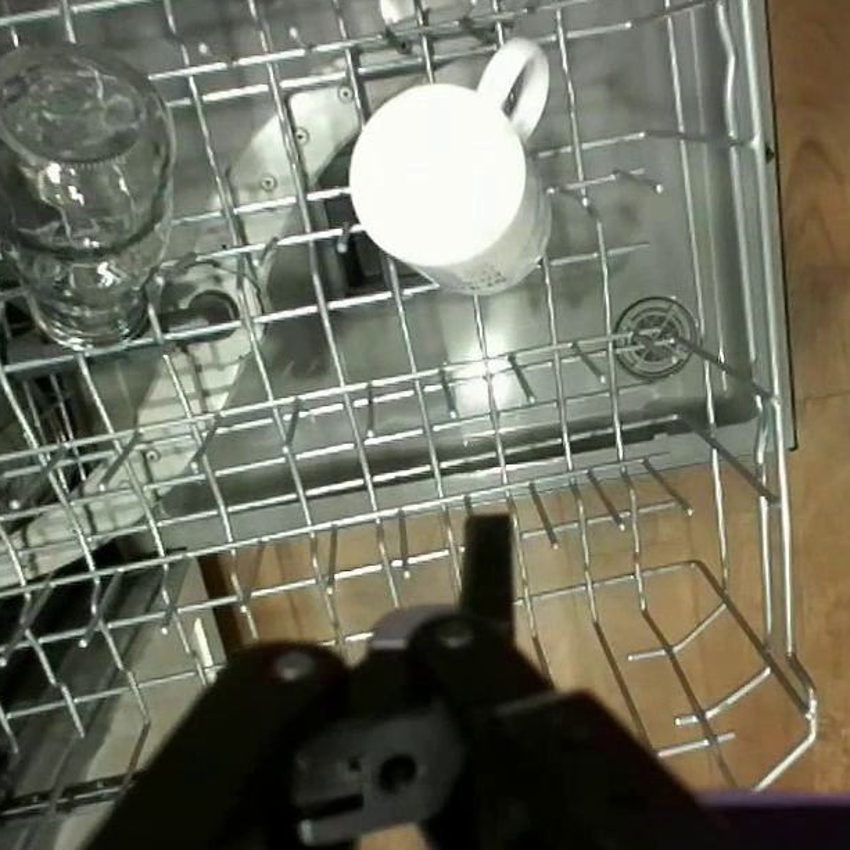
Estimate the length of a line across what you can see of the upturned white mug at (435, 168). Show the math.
Actual span ≈ 8.3 cm
Opposite edges: (349, 170), (534, 167)
Span in the image = √((534 − 349)² + (170 − 167)²) = 185 px
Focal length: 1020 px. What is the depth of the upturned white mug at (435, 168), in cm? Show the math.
Depth = focal length × actual span ÷ span in the image = 1020 × 8.3 ÷ 185 = 45.8 cm
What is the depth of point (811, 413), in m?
1.256
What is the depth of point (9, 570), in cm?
61.5
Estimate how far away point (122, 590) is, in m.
0.643
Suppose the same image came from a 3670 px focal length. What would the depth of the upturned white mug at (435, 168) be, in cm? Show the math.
Depth = focal length × actual span ÷ span in the image = 3670 × 8.3 ÷ 185 = 164.7 cm
